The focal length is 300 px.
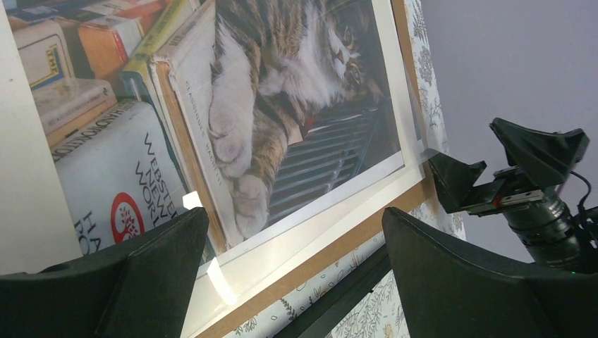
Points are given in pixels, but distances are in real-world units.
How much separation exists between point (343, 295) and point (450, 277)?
0.490 feet

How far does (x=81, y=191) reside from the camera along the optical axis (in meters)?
0.117

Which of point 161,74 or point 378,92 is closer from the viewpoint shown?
point 161,74

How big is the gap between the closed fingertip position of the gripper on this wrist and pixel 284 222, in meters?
0.049

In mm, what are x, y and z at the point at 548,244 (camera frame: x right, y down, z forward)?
(273, 80, 330)

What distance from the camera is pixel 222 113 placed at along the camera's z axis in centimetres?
16.9

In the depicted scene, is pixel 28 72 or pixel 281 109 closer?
pixel 28 72

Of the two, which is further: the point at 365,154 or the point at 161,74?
the point at 365,154

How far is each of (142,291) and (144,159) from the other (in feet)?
0.221

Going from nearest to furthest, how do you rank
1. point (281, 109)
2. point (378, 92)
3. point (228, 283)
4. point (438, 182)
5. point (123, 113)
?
point (123, 113), point (228, 283), point (281, 109), point (378, 92), point (438, 182)

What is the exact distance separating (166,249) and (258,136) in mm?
98

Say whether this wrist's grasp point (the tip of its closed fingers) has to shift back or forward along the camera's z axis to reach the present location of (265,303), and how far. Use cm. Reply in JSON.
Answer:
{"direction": "forward", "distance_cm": 2.9}

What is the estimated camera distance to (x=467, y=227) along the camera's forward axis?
0.544 m

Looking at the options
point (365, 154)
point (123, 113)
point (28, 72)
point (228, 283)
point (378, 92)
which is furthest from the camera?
point (378, 92)

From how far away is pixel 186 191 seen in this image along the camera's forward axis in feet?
0.488

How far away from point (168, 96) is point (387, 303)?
258 millimetres

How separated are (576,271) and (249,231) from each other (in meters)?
0.368

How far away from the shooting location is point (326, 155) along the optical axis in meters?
0.235

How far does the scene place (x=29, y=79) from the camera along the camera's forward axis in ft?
0.357

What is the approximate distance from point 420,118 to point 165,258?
1.212ft

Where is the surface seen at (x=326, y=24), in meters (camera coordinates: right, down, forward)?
(0.022, -0.124, 0.253)

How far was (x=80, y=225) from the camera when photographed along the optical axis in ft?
0.380

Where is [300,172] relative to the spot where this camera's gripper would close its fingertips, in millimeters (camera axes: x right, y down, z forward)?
(3, -18, 63)

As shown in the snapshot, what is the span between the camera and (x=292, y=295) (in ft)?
0.645

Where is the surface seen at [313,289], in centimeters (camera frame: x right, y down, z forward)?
(0.9, 8.2, 21.2)

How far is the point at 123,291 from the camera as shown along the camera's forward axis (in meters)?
0.078

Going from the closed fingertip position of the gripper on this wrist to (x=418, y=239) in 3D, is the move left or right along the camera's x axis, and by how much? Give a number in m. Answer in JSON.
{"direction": "right", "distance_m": 0.043}
